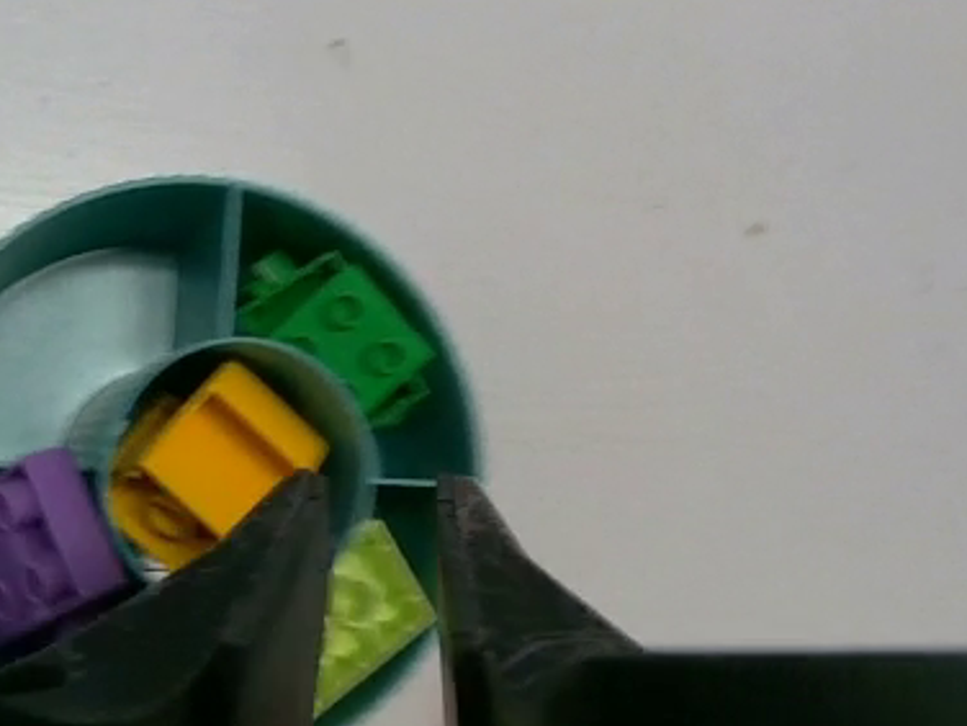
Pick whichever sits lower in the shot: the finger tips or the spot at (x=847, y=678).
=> The spot at (x=847, y=678)
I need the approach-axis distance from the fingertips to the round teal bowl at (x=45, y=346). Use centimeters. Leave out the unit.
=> 13.0
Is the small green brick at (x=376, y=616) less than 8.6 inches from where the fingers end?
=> Yes
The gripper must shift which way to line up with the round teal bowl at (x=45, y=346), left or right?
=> left
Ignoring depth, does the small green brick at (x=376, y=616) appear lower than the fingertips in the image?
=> Yes
